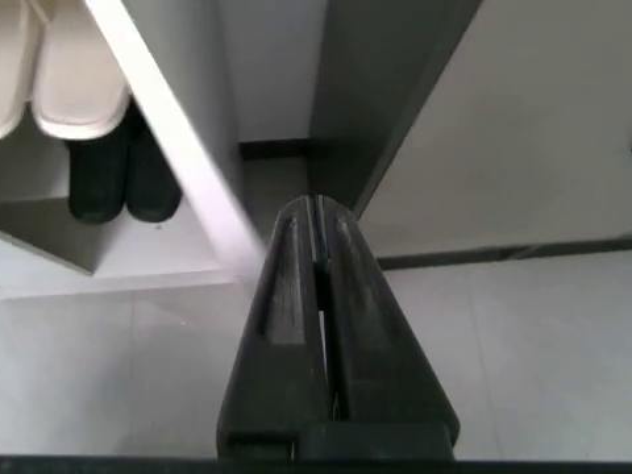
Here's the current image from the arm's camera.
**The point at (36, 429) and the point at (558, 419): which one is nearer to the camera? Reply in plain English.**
It's the point at (36, 429).

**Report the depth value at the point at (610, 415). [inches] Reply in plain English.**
I'd estimate 43.9 in.

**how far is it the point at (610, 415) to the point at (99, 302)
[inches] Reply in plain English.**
It's about 51.3 in.

